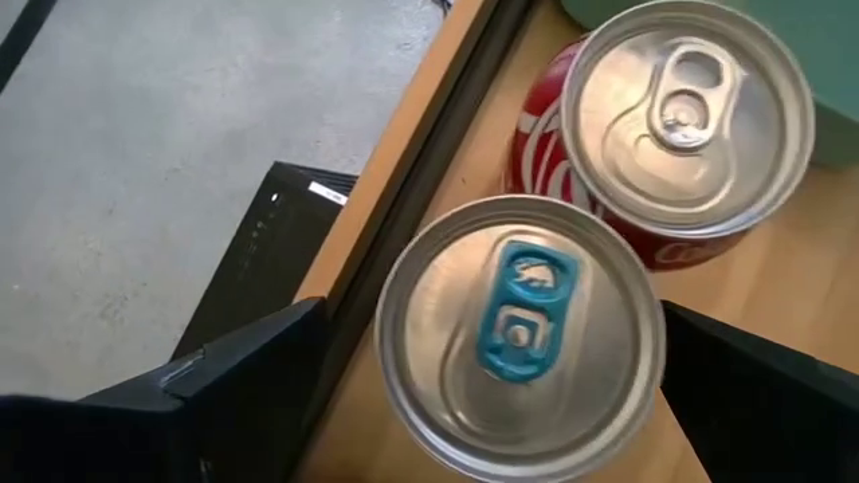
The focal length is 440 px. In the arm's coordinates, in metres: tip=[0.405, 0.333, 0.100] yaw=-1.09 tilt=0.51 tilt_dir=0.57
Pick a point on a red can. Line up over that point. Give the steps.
Red can: pixel (673, 121)
Going straight down, the gripper lands at: (473, 321)
Offset right in the picture ≈ 0.044 m
Offset up in the picture ≈ 0.043 m
Picture right, in the arm's axes = (cos(yaw), sin(yaw)) = (cos(-1.09), sin(-1.09)) = (0.462, -0.887)
Picture up, in the arm's axes = (-sin(yaw), cos(yaw)) = (0.887, 0.462)
Move = offset right · picture right + offset up · picture up = 0.044 · (0.462, -0.887) + 0.043 · (0.887, 0.462) = (0.058, -0.019) m
New position = tip + move = (0.405, 0.333) + (0.058, -0.019) = (0.463, 0.314) m
Length of the move = √(0.058² + (-0.019)²) = 0.061 m
Already lined up (within 0.02 m)? 0.061 ≥ 0.02, so no
